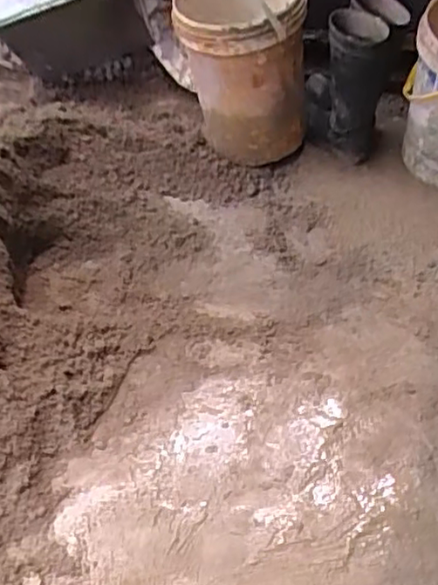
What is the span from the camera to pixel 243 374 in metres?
1.435

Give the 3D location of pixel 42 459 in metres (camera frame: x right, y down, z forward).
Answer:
(-0.368, 0.351, 1.318)

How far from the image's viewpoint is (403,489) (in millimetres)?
1229

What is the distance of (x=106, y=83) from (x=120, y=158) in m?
0.352

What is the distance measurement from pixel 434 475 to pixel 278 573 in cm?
38.7

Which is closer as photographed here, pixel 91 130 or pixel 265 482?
pixel 265 482

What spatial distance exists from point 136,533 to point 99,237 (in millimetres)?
770

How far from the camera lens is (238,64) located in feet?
5.285

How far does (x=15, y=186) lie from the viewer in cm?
156.9

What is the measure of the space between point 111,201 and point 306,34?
0.735m

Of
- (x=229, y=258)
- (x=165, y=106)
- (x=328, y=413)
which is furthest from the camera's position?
(x=165, y=106)

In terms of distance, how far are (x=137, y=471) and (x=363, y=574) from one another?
0.511m

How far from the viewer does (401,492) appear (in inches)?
48.25

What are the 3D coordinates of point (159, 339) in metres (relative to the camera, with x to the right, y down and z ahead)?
(-0.137, 0.115, 1.503)

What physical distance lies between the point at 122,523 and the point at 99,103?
4.088 ft

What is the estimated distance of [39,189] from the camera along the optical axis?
1650 millimetres

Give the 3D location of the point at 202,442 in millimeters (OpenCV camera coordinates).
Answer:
(-36, 324, 1343)

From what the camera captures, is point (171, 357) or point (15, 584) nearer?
point (15, 584)

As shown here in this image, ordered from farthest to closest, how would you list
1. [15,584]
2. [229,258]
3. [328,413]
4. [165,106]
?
[165,106], [229,258], [328,413], [15,584]

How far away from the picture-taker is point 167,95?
81.02 inches

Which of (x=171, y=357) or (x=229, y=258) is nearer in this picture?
(x=171, y=357)

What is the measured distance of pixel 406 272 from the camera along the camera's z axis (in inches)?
62.14

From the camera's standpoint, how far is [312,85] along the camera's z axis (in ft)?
6.497
